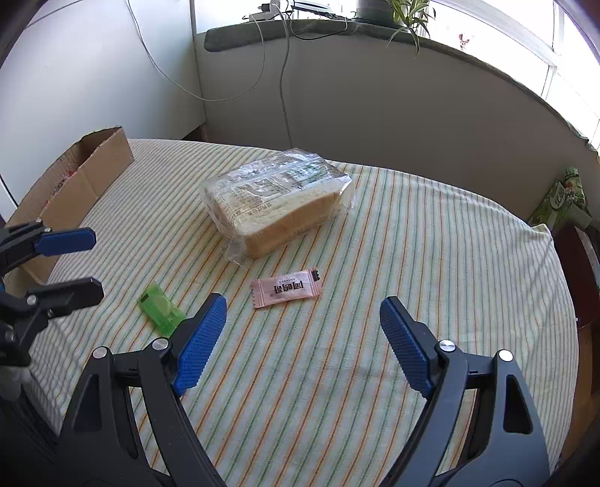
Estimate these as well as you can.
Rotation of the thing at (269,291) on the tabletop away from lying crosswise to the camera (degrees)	12°
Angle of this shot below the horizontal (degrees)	54°
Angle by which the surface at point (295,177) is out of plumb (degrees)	80°
